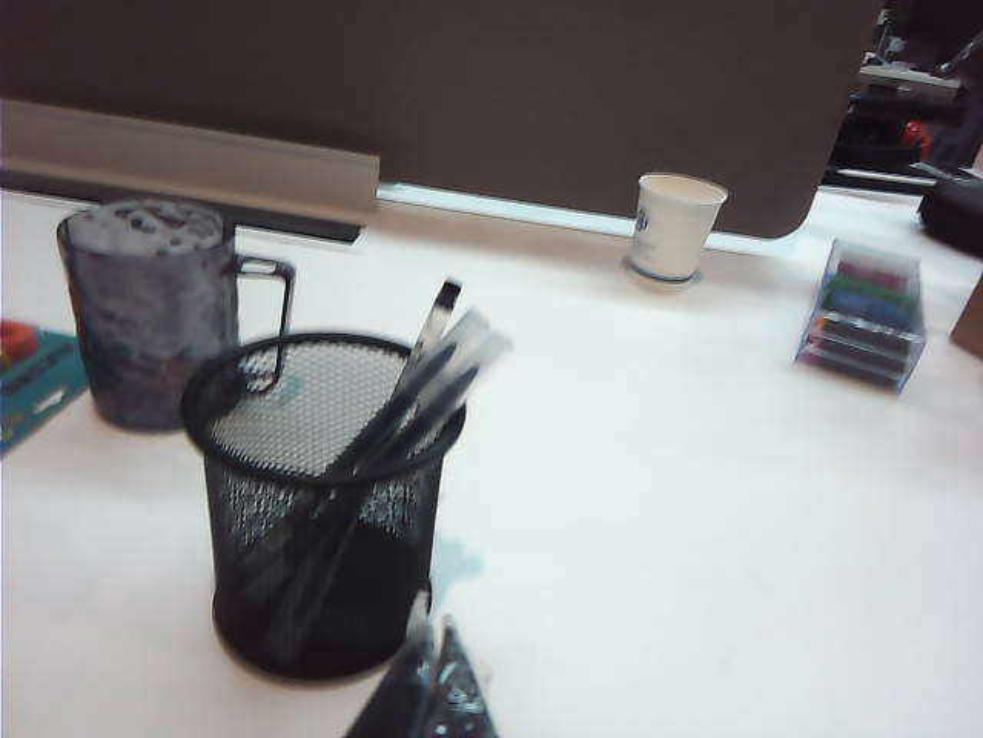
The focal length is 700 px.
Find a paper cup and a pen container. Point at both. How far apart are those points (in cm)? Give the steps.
Paper cup: pixel (678, 203), depth ≈ 56.1 cm
Pen container: pixel (318, 549), depth ≈ 21.7 cm
Gap across the image ≈ 27.3 cm
Depth gap = 56.1 − 21.7 = 34.4 cm
Distance = √(gap across the image² + depth gap²) = √(27.3² + 34.4²) = 43.9 cm
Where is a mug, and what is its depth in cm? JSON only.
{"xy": [155, 268], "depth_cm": 31.0}
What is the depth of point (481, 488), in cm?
35.2
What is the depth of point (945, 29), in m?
3.412
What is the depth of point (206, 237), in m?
0.376
